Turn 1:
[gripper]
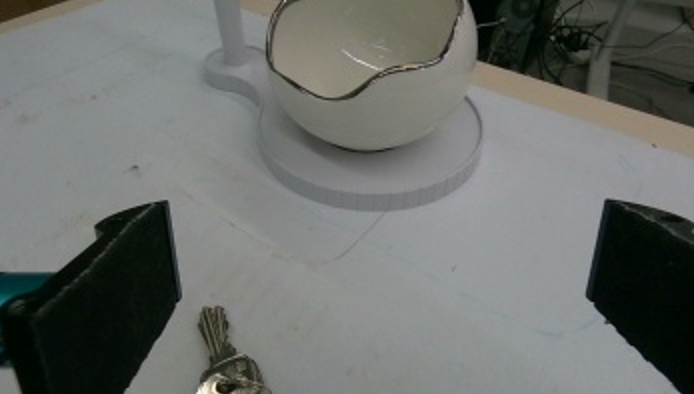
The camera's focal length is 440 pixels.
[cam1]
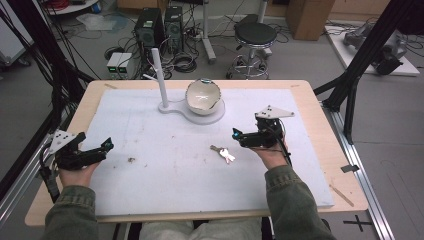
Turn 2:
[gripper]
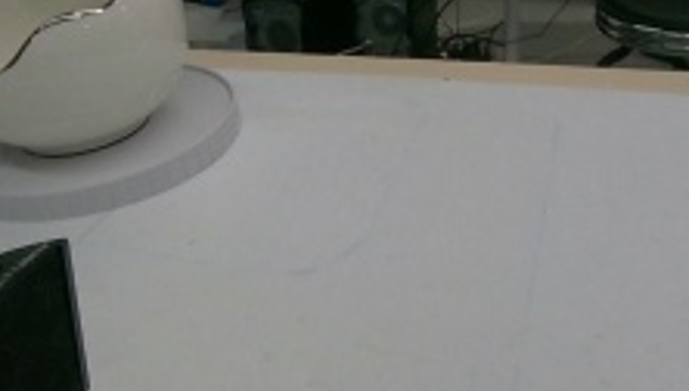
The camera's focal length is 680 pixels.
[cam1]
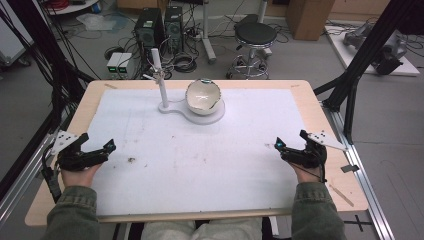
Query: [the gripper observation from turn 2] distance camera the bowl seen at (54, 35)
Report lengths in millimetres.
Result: around 298 mm
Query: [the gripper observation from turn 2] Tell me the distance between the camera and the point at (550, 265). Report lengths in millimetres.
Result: around 269 mm
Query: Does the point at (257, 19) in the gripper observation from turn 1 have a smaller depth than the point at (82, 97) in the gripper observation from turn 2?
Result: no
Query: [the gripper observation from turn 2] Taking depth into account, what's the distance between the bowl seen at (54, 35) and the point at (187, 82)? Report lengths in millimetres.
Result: around 128 mm
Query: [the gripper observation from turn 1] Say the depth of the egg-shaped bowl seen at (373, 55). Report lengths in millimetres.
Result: around 327 mm
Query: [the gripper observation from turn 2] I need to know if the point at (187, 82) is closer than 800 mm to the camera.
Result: yes
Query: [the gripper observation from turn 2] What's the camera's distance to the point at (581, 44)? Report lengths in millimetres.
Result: around 2095 mm
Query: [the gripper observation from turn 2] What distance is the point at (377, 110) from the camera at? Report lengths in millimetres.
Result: around 399 mm
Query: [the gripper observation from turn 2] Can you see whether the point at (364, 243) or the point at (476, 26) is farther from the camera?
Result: the point at (476, 26)
